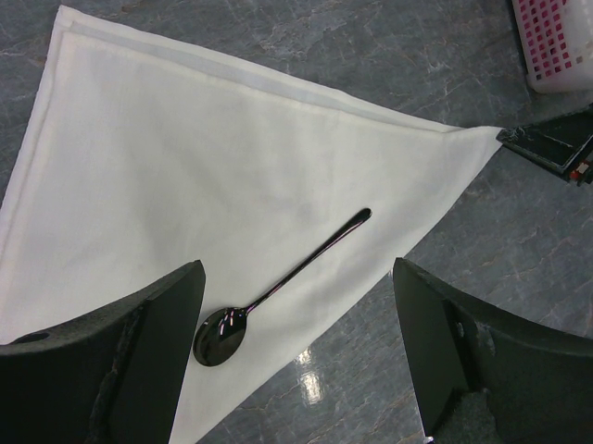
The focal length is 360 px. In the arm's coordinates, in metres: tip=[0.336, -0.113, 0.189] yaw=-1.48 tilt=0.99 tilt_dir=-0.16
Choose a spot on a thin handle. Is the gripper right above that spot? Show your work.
Thin handle: pixel (363, 215)
Spot straight below the gripper: (227, 257)
Offset right in the picture: about 0.135 m
Offset up in the picture: about 0.041 m
Picture right, in the arm's axes = (cos(yaw), sin(yaw)) = (cos(-1.48), sin(-1.48)) = (0.091, -0.996)
Picture up, in the arm's axes = (-sin(yaw), cos(yaw)) = (0.996, 0.091)
Move = offset right * picture right + offset up * picture up = 0.135 * (0.091, -0.996) + 0.041 * (0.996, 0.091) = (0.053, -0.131) m
Target = tip + move = (0.336, -0.113) + (0.053, -0.131) = (0.389, -0.244) m
Length of the move = sqrt(0.053^2 + (-0.131)^2) = 0.141 m
Lined up (within 0.02 m)? 0.141 >= 0.02, so no
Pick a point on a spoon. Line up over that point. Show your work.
Spoon: pixel (219, 337)
Spot straight below the gripper: (227, 257)
Offset right in the picture: about -0.010 m
Offset up in the picture: about -0.063 m
Picture right, in the arm's axes = (cos(yaw), sin(yaw)) = (cos(-1.48), sin(-1.48)) = (0.091, -0.996)
Picture up, in the arm's axes = (-sin(yaw), cos(yaw)) = (0.996, 0.091)
Move = offset right * picture right + offset up * picture up = -0.010 * (0.091, -0.996) + (-0.063) * (0.996, 0.091) = (-0.064, 0.004) m
Target = tip + move = (0.336, -0.113) + (-0.064, 0.004) = (0.272, -0.109) m
Length of the move = sqrt((-0.064)^2 + 0.004^2) = 0.064 m
Already lined up (within 0.02 m)? 0.064 >= 0.02, so no
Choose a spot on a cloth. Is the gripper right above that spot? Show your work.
Cloth: pixel (171, 153)
Spot straight below the gripper: (227, 257)
Offset right in the picture: about -0.047 m
Offset up in the picture: about 0.088 m
Picture right, in the arm's axes = (cos(yaw), sin(yaw)) = (cos(-1.48), sin(-1.48)) = (0.091, -0.996)
Picture up, in the arm's axes = (-sin(yaw), cos(yaw)) = (0.996, 0.091)
Move = offset right * picture right + offset up * picture up = -0.047 * (0.091, -0.996) + 0.088 * (0.996, 0.091) = (0.083, 0.055) m
Target = tip + move = (0.336, -0.113) + (0.083, 0.055) = (0.419, -0.058) m
Length of the move = sqrt(0.083^2 + 0.055^2) = 0.100 m
Lined up (within 0.02 m)? 0.100 >= 0.02, so no
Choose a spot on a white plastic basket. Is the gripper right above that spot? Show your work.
White plastic basket: pixel (554, 27)
Spot straight below the gripper: (227, 257)
Offset right in the picture: about 0.351 m
Offset up in the picture: about 0.253 m
Picture right, in the arm's axes = (cos(yaw), sin(yaw)) = (cos(-1.48), sin(-1.48)) = (0.091, -0.996)
Picture up, in the arm's axes = (-sin(yaw), cos(yaw)) = (0.996, 0.091)
Move = offset right * picture right + offset up * picture up = 0.351 * (0.091, -0.996) + 0.253 * (0.996, 0.091) = (0.284, -0.327) m
Target = tip + move = (0.336, -0.113) + (0.284, -0.327) = (0.620, -0.440) m
Length of the move = sqrt(0.284^2 + (-0.327)^2) = 0.433 m
Lined up (within 0.02 m)? 0.433 >= 0.02, so no
